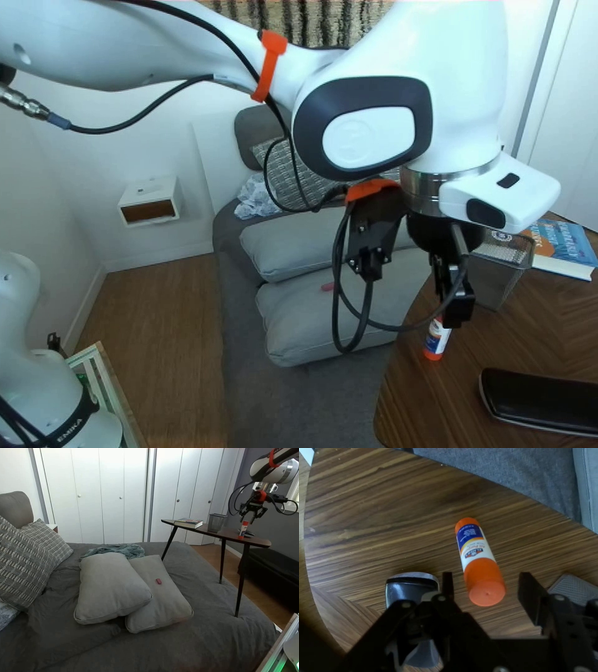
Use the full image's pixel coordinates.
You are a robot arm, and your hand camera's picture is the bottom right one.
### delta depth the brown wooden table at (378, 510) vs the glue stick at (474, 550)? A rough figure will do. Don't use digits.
Forty-seven millimetres

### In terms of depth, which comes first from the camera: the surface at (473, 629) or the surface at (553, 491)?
The surface at (473, 629)

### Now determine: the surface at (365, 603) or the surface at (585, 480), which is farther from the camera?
The surface at (585, 480)

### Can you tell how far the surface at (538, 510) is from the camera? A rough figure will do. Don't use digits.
Two hundred thirty-seven millimetres

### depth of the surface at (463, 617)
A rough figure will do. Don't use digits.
One hundred millimetres

